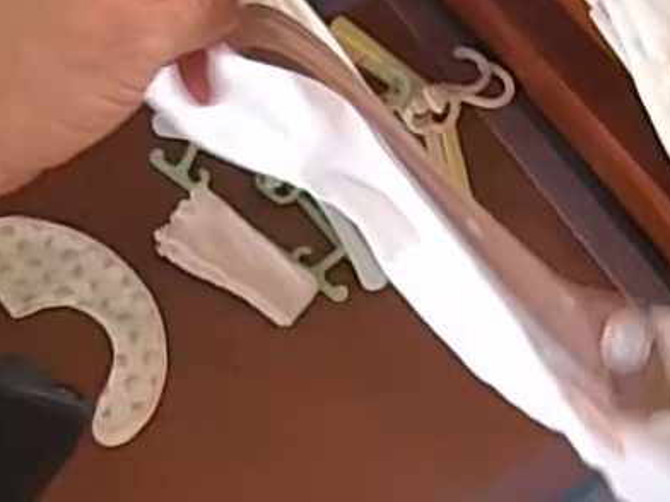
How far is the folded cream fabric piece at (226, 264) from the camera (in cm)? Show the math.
Edges: (173, 211), (299, 317)
Physical size ~ 13.3 cm
Size in the image = sqrt((299 - 173)**2 + (317 - 211)**2) = 165 px
Focal length ~ 990 px
Distance = focal length * physical size / size in the image = 990 * 13.3 / 165 = 79.8 cm
